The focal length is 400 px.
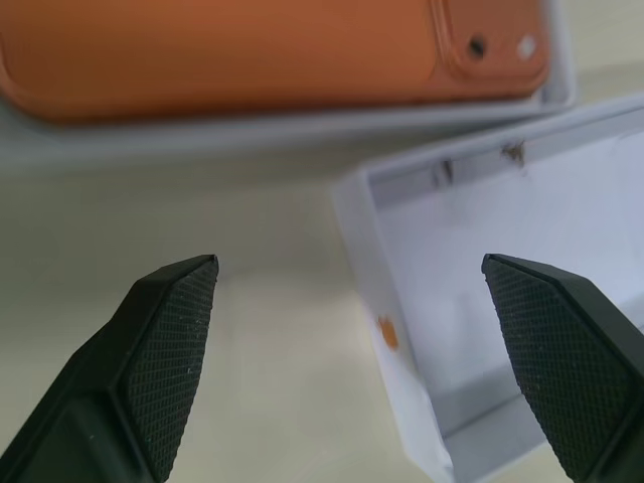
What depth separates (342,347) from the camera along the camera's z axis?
137mm

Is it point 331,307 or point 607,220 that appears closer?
point 331,307

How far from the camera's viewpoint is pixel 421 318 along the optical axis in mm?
146

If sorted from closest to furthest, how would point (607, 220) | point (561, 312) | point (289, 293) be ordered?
point (561, 312), point (289, 293), point (607, 220)

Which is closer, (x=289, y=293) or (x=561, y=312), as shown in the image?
(x=561, y=312)

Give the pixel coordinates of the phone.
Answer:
[230,45]

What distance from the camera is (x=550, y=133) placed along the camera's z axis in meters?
0.172

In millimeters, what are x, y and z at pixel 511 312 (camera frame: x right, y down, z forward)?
(44, 16, 90)

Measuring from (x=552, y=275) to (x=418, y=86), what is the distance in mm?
79

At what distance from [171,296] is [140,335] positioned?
11 mm

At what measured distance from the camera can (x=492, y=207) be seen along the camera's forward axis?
160 millimetres

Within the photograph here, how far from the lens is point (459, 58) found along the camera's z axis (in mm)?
134

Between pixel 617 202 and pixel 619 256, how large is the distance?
0.082 feet

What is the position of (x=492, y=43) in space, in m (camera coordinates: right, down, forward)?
(0.062, -0.070, 0.138)

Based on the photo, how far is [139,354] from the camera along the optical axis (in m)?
0.061

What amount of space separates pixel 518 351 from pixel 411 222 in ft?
0.227

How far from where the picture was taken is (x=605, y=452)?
0.203 ft

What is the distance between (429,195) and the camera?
0.494 ft
